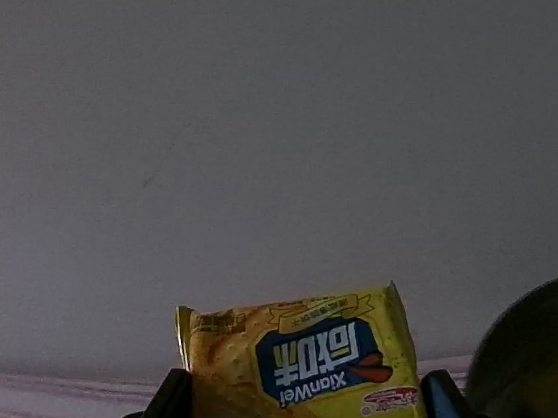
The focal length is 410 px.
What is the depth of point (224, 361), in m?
0.104
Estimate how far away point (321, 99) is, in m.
0.232
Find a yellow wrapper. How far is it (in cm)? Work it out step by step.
Pixel: (310, 376)
Edge pixels: (192, 387), (415, 364)
Span in the image = sqrt((415 - 192)^2 + (387 - 364)^2) = 224 px
Physical span: about 5.9 cm
Depth = focal length * physical span / span in the image = 410 * 5.9 / 224 = 10.8 cm
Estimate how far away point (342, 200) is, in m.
0.266
